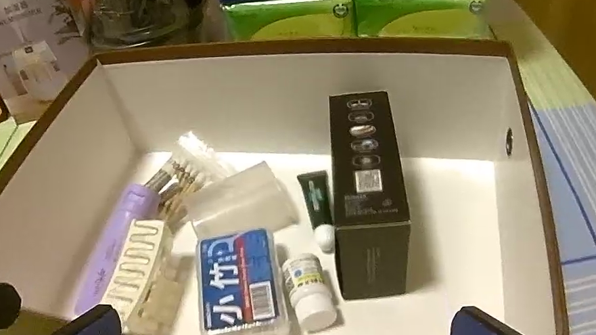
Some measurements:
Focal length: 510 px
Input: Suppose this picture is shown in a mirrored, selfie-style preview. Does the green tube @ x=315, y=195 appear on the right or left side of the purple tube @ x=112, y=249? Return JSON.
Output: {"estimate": "left"}
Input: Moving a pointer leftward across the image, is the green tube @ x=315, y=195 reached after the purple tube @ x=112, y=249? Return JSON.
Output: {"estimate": "no"}
